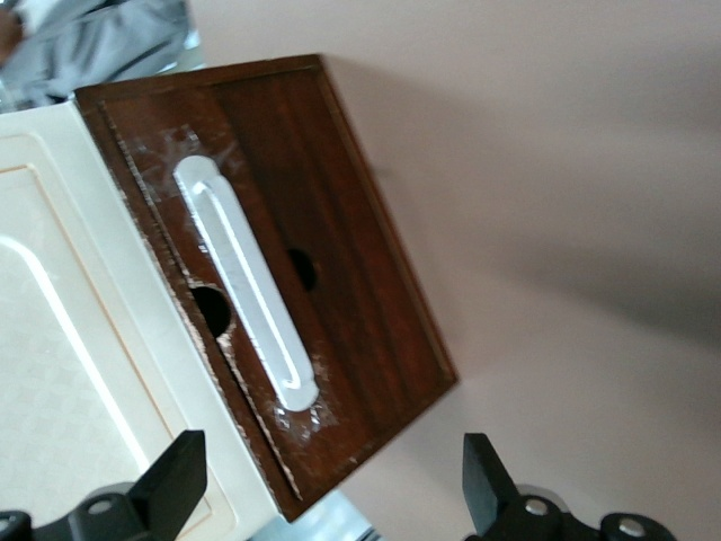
Could you check whether the long white bar handle is right or left of the gripper in this image? left
i want the long white bar handle seen at (216, 211) where the drawer seen at (268, 123) is. how far left/right, up/down and forward/back in camera terms? In cm, please. Count right and up and forward as positive. (+2.8, +8.4, +5.1)
